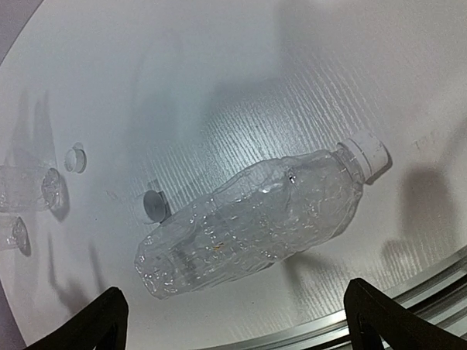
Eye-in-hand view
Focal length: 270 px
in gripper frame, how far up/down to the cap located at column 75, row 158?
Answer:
5 centimeters down
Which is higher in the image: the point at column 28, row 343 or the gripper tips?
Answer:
the gripper tips
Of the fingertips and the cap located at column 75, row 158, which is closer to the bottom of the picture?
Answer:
the fingertips
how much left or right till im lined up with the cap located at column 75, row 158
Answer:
20 centimeters left
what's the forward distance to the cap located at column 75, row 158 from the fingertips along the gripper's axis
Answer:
23 centimeters
